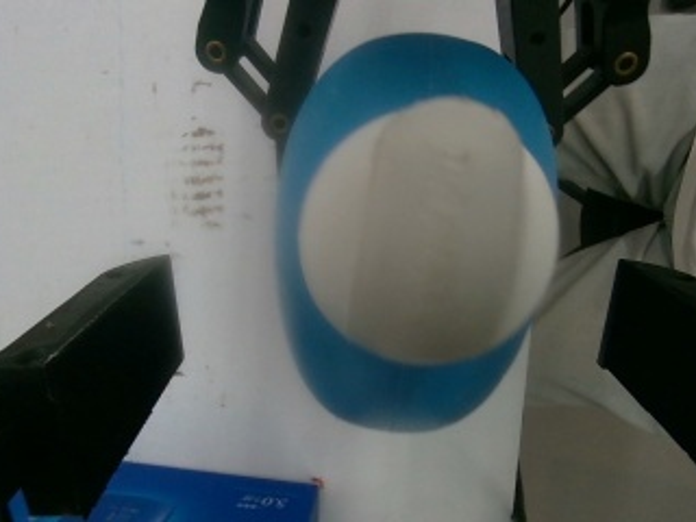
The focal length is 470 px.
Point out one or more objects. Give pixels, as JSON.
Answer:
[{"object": "cap", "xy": [425, 229]}]

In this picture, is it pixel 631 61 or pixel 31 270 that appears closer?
pixel 631 61

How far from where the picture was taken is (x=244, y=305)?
0.347 metres

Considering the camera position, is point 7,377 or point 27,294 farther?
point 27,294

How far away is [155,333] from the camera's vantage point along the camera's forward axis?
8.9cm

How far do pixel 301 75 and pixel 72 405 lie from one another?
0.090m

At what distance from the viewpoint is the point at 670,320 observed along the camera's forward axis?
0.079 metres

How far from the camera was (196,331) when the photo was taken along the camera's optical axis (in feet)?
1.159

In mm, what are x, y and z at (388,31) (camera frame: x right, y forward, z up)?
(27, 317, 154)

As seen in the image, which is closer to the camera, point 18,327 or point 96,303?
point 96,303

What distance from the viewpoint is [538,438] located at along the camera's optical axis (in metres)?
0.987

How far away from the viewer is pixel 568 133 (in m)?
0.436

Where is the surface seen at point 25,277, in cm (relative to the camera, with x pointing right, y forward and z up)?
(-25.2, 36.3, -1.3)

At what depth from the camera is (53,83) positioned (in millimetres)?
343

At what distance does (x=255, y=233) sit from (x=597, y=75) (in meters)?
0.260

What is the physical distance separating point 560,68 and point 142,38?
12.46 inches

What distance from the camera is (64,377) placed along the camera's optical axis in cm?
6.4

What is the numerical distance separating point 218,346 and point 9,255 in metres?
0.180
